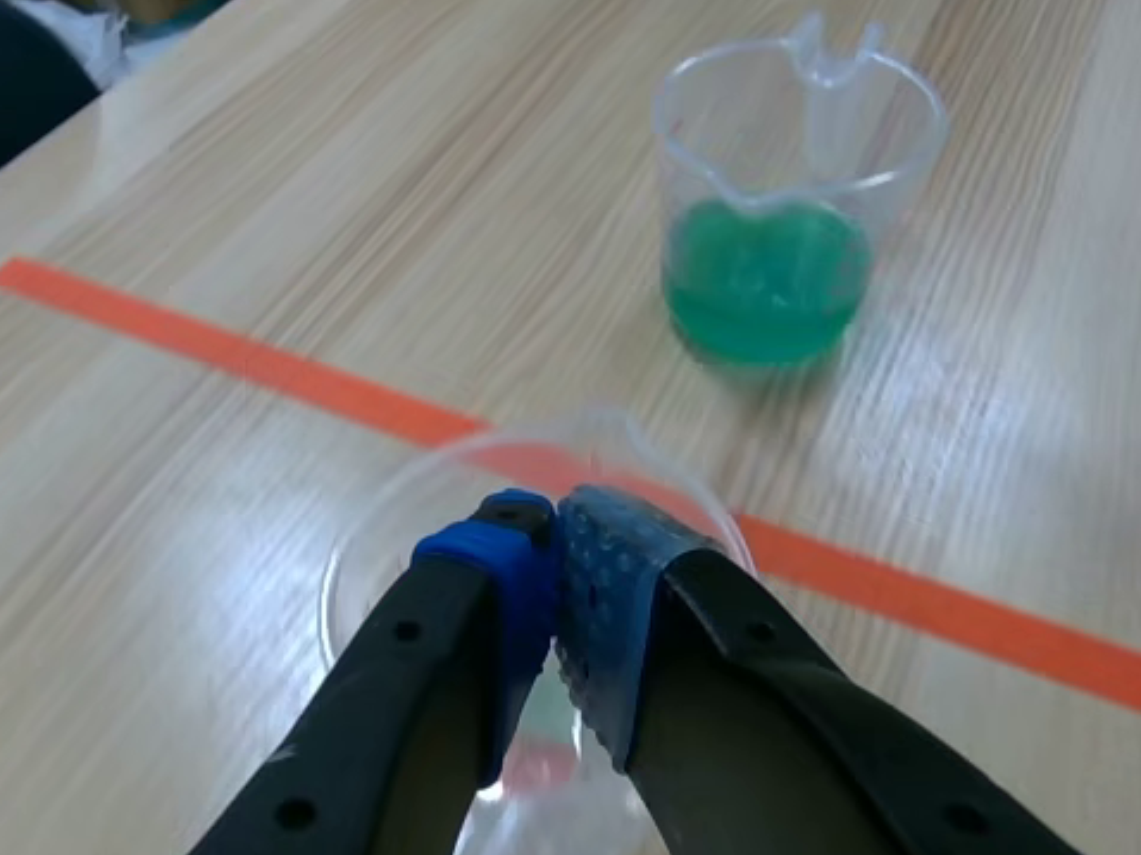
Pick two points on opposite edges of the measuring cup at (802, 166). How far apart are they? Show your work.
True span ≈ 11.5 cm
Edge pixels: (795, 33), (814, 356)
Apparent span = √((814 − 795)² + (356 − 33)²) = 324 px
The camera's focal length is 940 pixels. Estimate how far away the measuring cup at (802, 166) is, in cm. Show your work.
Depth = focal length × true span / apparent span = 940 × 11.5 / 324 = 33.4 cm
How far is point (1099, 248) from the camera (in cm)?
38.1
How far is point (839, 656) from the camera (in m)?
0.28
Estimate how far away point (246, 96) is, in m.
0.51
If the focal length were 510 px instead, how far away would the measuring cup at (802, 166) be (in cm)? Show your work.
Depth = focal length × true span / apparent span = 510 × 11.5 / 324 = 18.1 cm
